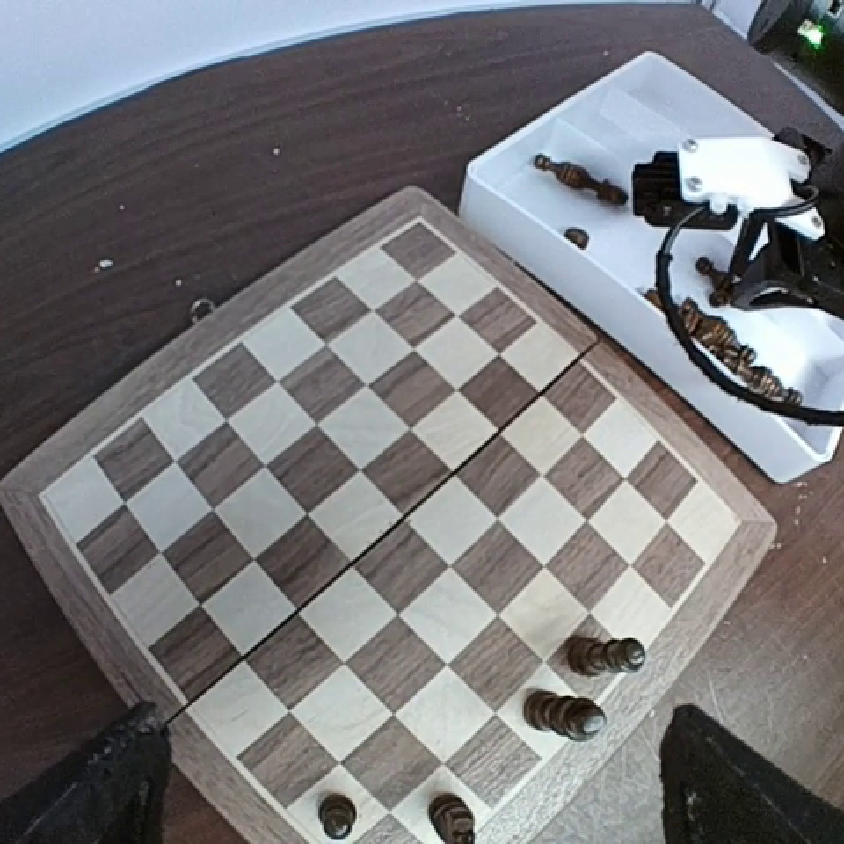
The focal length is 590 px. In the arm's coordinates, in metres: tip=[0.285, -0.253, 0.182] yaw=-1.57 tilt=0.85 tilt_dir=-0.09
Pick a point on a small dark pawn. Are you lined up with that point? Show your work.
Small dark pawn: at (334, 813)
Spot straight below the gripper: (381, 712)
Error right in the picture ≈ -0.018 m
Error up in the picture ≈ -0.042 m
Picture right, in the arm's axes = (cos(yaw), sin(yaw)) = (cos(-1.57), sin(-1.57)) = (0.001, -1.000)
Picture up, in the arm's axes = (-sin(yaw), cos(yaw)) = (1.000, 0.001)
Move = error right · picture right + error up · picture up = -0.018 · (0.001, -1.000) + (-0.042) · (1.000, 0.001) = (-0.042, 0.018) m
New position = tip + move = (0.285, -0.253) + (-0.042, 0.018) = (0.243, -0.235) m
Distance to move = √((-0.042)² + 0.018²) = 0.046 m
Lined up (within 0.02 m)? 0.046 ≥ 0.02, so no
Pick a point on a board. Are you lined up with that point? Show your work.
Board: at (334, 528)
Spot straight below the gripper: (381, 712)
Error right in the picture ≈ -0.022 m
Error up in the picture ≈ 0.078 m
Picture right, in the arm's axes = (cos(yaw), sin(yaw)) = (cos(-1.57), sin(-1.57)) = (0.001, -1.000)
Picture up, in the arm's axes = (-sin(yaw), cos(yaw)) = (1.000, 0.001)
Move = error right · picture right + error up · picture up = -0.022 · (0.001, -1.000) + 0.078 · (1.000, 0.001) = (0.078, 0.022) m
New position = tip + move = (0.285, -0.253) + (0.078, 0.022) = (0.363, -0.231) m
Distance to move = √(0.078² + 0.022²) = 0.081 m
Lined up (within 0.02 m)? 0.081 ≥ 0.02, so no
